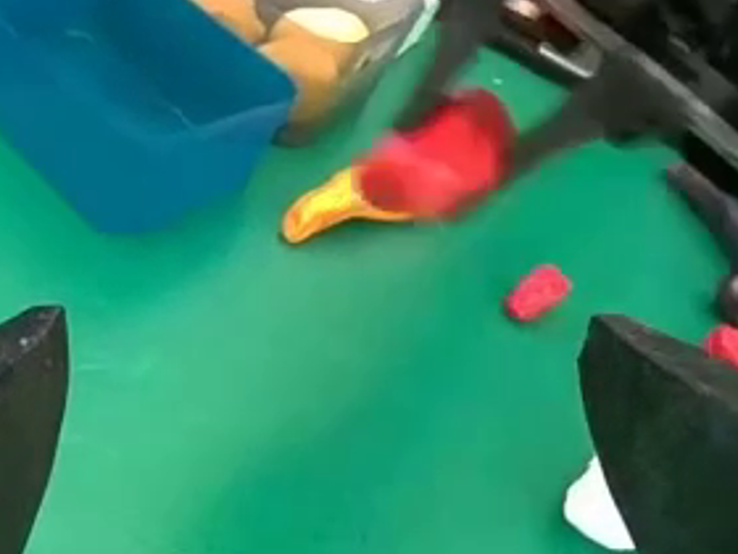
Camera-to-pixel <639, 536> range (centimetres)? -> Depth: 9.9 centimeters.
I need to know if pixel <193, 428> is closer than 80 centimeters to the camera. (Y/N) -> Y.
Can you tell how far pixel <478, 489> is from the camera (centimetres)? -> Roughly 39.9 centimeters.
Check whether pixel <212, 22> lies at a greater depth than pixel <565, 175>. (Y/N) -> N.
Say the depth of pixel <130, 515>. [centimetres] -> It's 31.5 centimeters away.
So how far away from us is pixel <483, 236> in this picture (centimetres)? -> Depth: 54.9 centimeters.
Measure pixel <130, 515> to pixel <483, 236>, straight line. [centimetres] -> Roughly 30.4 centimeters in a straight line.
